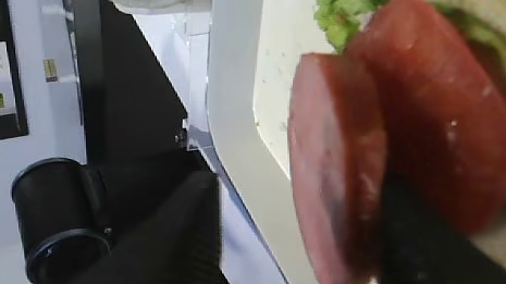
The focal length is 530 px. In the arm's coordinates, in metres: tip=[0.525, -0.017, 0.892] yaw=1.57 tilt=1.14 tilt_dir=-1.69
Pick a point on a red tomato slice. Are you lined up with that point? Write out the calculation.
Red tomato slice: at (437, 118)
Spot straight below the gripper: (320, 208)
Gap right in the picture ≈ 0.003 m
Gap up in the picture ≈ 0.019 m
Picture right, in the arm's axes = (cos(yaw), sin(yaw)) = (cos(1.57), sin(1.57)) = (0.001, 1.000)
Picture up, in the arm's axes = (-sin(yaw), cos(yaw)) = (-1.000, 0.001)
Move = gap right × picture right + gap up × picture up = 0.003 × (0.001, 1.000) + 0.019 × (-1.000, 0.001) = (-0.019, 0.003) m
Target = tip + move = (0.525, -0.017) + (-0.019, 0.003) = (0.506, -0.014) m
Length of the move = √((-0.019)² + 0.003²) = 0.019 m
Lined up (within 0.02 m)? 0.019 < 0.02, so yes
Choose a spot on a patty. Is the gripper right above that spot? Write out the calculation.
Patty: at (338, 183)
Spot straight below the gripper: (320, 208)
Gap right in the picture ≈ 0.009 m
Gap up in the picture ≈ 0.011 m
Picture right, in the arm's axes = (cos(yaw), sin(yaw)) = (cos(1.57), sin(1.57)) = (0.001, 1.000)
Picture up, in the arm's axes = (-sin(yaw), cos(yaw)) = (-1.000, 0.001)
Move = gap right × picture right + gap up × picture up = 0.009 × (0.001, 1.000) + 0.011 × (-1.000, 0.001) = (-0.011, 0.009) m
Target = tip + move = (0.525, -0.017) + (-0.011, 0.009) = (0.514, -0.008) m
Length of the move = √((-0.011)² + 0.009²) = 0.014 m
Lined up (within 0.02 m)? 0.014 < 0.02, so yes
